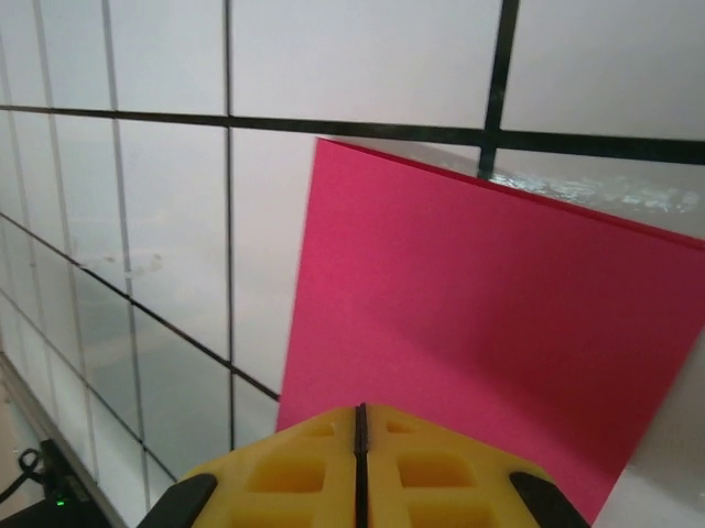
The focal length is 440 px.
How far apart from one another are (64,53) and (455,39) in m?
0.251

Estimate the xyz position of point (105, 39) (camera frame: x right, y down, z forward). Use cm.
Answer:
(-12.0, -11.2, 21.0)

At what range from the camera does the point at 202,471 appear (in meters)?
0.066

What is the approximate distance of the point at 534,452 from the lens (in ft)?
0.318

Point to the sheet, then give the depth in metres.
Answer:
(485, 308), 0.099 metres

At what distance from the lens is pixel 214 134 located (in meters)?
0.163

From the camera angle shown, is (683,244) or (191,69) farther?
(191,69)

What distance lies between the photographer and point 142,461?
28.4 centimetres

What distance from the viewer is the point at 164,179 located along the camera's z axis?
0.641ft

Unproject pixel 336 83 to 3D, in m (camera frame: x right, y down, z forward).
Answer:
(-0.004, -0.052, 0.121)

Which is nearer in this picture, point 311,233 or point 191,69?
point 311,233

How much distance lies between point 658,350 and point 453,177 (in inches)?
2.07

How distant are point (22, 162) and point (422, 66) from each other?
36.9 centimetres

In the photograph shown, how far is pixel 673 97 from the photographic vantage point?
0.073 meters

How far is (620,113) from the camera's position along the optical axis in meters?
0.079

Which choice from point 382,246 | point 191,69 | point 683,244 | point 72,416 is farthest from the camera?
point 72,416

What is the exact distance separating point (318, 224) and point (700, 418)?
9.9 centimetres

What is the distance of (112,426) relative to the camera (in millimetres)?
311
